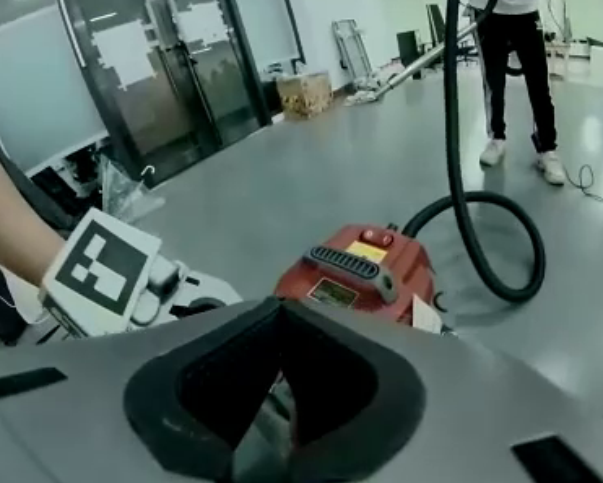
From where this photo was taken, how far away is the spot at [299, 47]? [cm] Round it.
Close to 262 cm.
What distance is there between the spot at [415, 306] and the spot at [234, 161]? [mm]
I'd say 2094 mm.
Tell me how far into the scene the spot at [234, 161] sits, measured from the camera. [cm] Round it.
210 cm from the camera.
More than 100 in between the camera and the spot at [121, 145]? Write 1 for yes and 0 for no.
0
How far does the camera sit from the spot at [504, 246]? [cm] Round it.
Approximately 80 cm.
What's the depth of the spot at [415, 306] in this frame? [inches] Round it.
It's about 13 in away.
